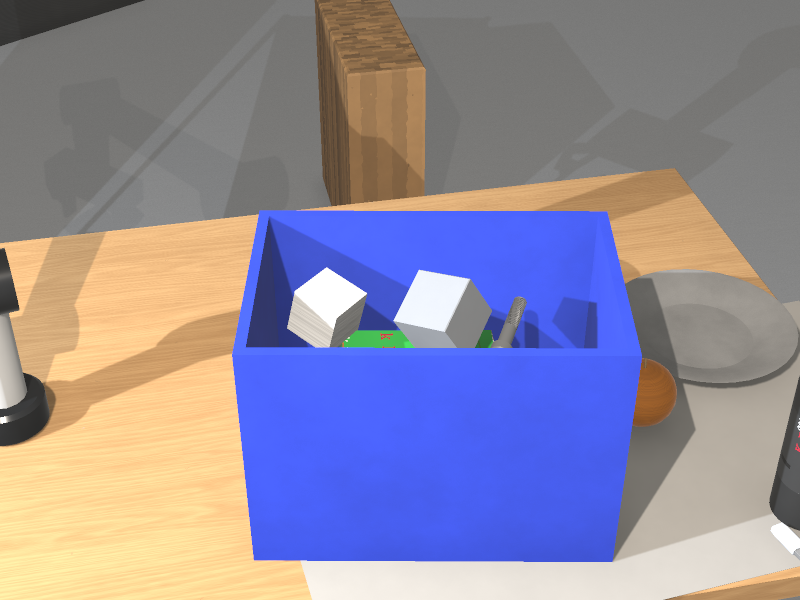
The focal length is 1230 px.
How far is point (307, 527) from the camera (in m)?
1.01
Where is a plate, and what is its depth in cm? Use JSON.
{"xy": [710, 325], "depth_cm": 128.5}
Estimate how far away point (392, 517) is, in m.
1.00
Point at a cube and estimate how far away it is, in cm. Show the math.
Position in the image: (442, 312)
Edges: (405, 296), (482, 331)
Size in pixels = √((482 - 405)² + (331 - 296)²) = 85 px
Physical size ≈ 6.9 cm
Depth = focal length × physical size / size in pixels = 1230 × 6.9 / 85 = 99.8 cm
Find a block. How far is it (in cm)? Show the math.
Position in the image: (326, 310)
Edges: (307, 340), (346, 280)
Size in pixels = √((346 - 307)² + (340 - 280)²) = 72 px
Physical size ≈ 5.9 cm
Depth = focal length × physical size / size in pixels = 1230 × 5.9 / 72 = 100.8 cm
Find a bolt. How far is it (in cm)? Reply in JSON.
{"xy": [511, 324], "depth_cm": 103.7}
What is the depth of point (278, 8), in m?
4.00
